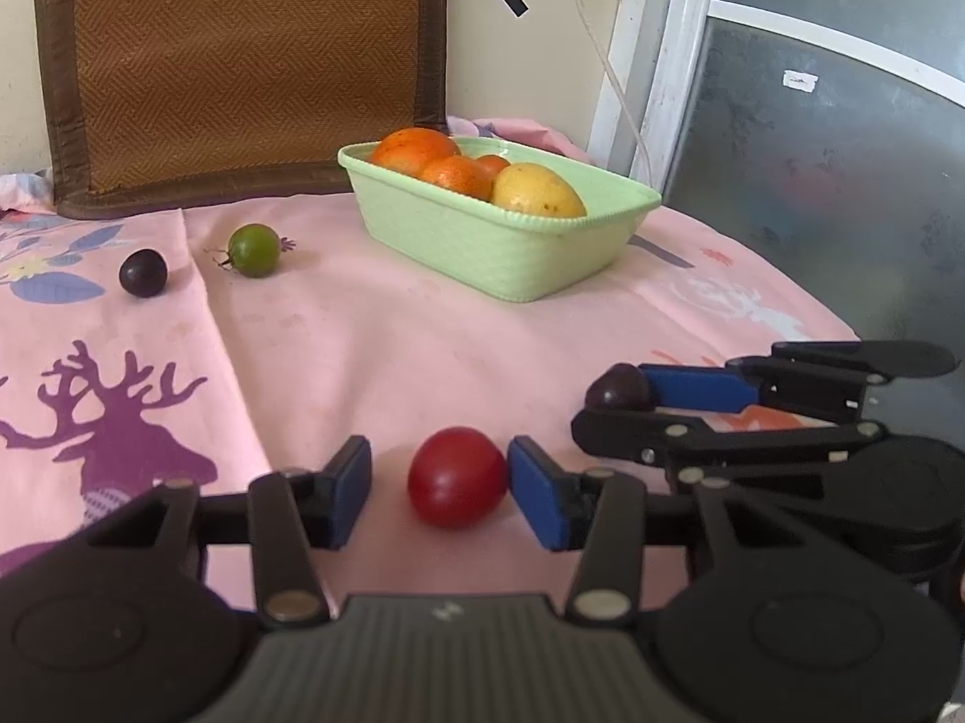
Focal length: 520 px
Where along the depth axis is the green fruit near (254, 250), counting from the camera? Give it in cm. Roughly is fine. 26 centimeters
Does a 3.9 centimeters opening suffice to grasp the red fruit near (457, 476) across its width? Answer yes or no. Yes
the depth at the red fruit near (457, 476)? Give it in cm. Roughly is fine. 14 centimeters
Could you estimate how far the green basket is from the camera? Give it in cm. Roughly is fine. 26 centimeters
